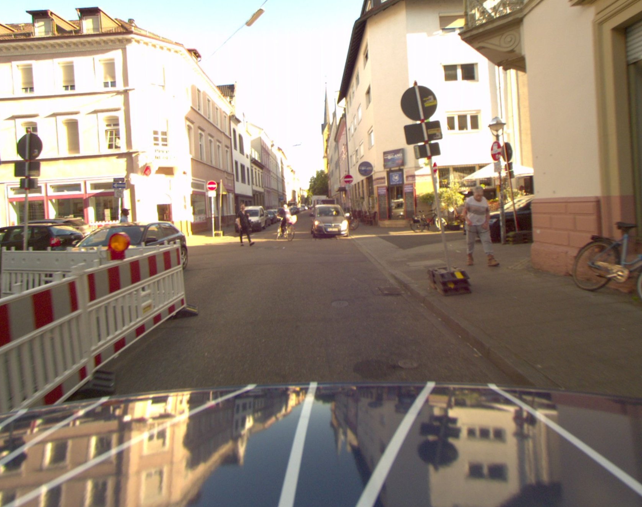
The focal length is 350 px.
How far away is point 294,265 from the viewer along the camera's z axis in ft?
32.2

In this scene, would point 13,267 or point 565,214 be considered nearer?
point 565,214

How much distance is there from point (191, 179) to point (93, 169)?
5.42 metres

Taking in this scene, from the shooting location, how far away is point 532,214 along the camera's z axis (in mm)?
6214

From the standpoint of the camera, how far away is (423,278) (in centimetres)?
753

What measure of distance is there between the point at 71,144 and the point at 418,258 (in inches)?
794

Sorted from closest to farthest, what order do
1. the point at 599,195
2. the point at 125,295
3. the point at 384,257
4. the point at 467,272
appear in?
the point at 125,295 → the point at 599,195 → the point at 467,272 → the point at 384,257

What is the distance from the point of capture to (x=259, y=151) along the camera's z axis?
176 ft

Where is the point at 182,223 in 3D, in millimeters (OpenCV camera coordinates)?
(-8459, -1848, 20946)

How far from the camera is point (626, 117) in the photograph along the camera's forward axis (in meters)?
4.32

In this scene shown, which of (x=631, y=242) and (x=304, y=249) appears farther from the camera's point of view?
(x=304, y=249)

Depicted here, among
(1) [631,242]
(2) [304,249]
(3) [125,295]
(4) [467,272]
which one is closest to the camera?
(3) [125,295]

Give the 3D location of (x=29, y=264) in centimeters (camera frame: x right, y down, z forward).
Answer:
(-488, 17, 578)

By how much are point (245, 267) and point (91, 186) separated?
49.9ft

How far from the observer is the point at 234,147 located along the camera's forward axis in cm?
3446

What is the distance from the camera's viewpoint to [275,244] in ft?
51.0

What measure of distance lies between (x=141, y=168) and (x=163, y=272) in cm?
1708

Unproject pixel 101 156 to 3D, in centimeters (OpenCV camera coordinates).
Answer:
(-1241, -543, 1882)

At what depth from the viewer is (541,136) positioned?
5.75 metres

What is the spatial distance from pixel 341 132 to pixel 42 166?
32.4 m

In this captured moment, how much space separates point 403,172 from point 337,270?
502 inches

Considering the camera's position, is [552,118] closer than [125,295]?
No

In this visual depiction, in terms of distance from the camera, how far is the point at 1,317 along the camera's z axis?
7.56 feet
